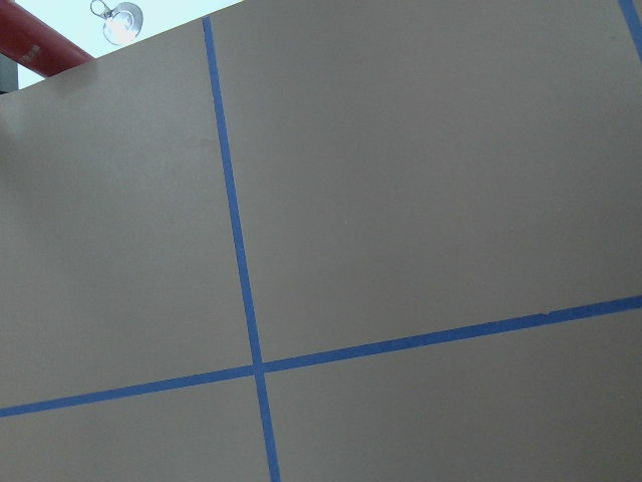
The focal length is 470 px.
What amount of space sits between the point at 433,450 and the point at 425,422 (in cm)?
2.4

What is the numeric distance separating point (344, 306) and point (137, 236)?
24.9cm

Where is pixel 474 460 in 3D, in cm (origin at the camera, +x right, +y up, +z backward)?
(13.2, -18.7, -40.0)

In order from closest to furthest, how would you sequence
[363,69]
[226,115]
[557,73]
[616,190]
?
[616,190]
[557,73]
[363,69]
[226,115]

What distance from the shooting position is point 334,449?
0.434m

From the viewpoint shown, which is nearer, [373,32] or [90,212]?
[373,32]

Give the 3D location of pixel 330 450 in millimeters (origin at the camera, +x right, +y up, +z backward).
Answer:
(9, -193, -435)

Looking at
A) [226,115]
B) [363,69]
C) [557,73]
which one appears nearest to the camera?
[557,73]

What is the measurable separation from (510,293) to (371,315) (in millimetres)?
124

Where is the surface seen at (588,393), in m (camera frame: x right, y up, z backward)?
(0.220, -0.124, -0.382)

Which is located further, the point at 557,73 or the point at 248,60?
the point at 248,60

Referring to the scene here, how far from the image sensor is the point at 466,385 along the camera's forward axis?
40.9 centimetres

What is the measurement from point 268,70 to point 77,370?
394 millimetres

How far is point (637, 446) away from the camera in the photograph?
14.48 inches

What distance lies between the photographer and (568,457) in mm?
380

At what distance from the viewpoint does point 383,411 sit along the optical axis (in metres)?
0.426

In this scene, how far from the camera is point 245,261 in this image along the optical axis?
0.482m

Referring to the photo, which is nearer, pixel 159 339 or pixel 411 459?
pixel 411 459

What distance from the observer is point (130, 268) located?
0.518 m

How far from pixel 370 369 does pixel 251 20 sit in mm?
395

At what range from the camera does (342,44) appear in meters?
0.485

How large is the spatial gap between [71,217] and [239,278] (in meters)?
0.231

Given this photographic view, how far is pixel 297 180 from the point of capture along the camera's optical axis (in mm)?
478
